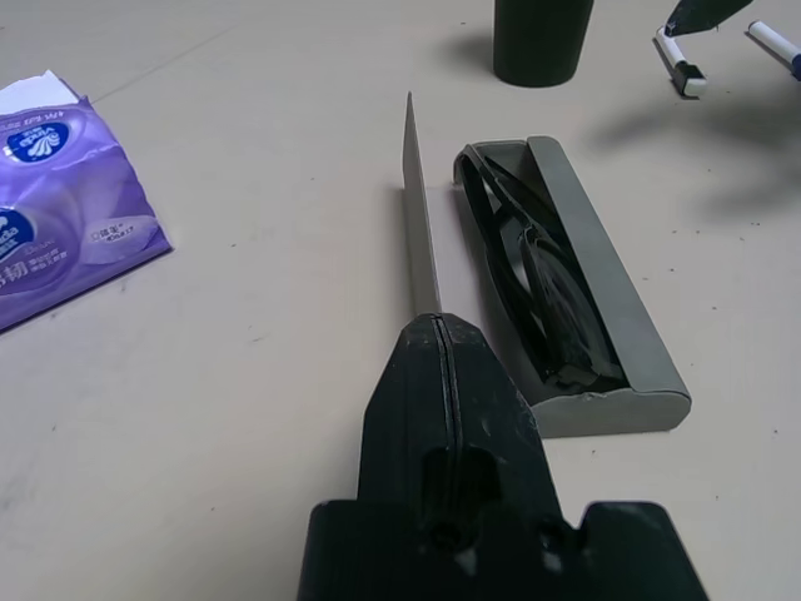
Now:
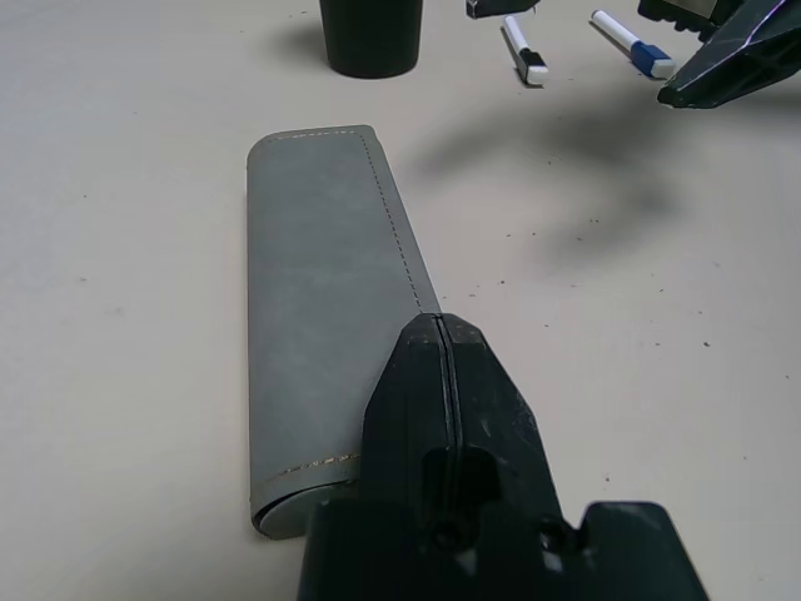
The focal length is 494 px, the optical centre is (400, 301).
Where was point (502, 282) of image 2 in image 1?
[670, 270]
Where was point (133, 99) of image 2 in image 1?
[329, 98]
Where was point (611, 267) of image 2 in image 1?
[773, 265]
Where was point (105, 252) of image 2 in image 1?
[333, 222]
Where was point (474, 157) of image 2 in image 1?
[637, 161]
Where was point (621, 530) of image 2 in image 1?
on the gripper
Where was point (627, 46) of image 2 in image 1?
[788, 59]
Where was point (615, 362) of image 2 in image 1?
[778, 344]
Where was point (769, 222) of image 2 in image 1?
out of view
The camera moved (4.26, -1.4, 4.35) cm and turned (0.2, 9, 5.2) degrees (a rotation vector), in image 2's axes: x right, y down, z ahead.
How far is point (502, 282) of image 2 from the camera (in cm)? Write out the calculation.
Same point in image 1: (670, 270)
Lens distortion: small
Without the rotation = (670, 270) rotated by (-0.2, -9, -5.2) degrees = (573, 254)
Parallax in x = 573 − 502 = 71 px
Pixels from centre = 573 − 400 = 173 px
Depth = (focal length × move right − pixels from centre × move ahead) ÷ parallax = (494 × 4.26 − 173 × 4.35) ÷ 71 = (2104.44 − 752.55) ÷ 71 = 1351.89 ÷ 71 = 19.0 cm
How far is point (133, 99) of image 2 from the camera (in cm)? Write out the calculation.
Same point in image 1: (329, 98)
Lens distortion: small
Without the rotation = (329, 98) rotated by (-0.2, -9, -5.2) degrees = (228, 103)
Parallax in x = 228 − 133 = 95 px
Pixels from centre = 228 − 400 = -172 px
Depth = (focal length × move right − pixels from centre × move ahead) ÷ parallax = (494 × 4.26 − (-172) × 4.35) ÷ 95 = (2104.44 − (-748.2)) ÷ 95 = 2852.64 ÷ 95 = 30.0 cm
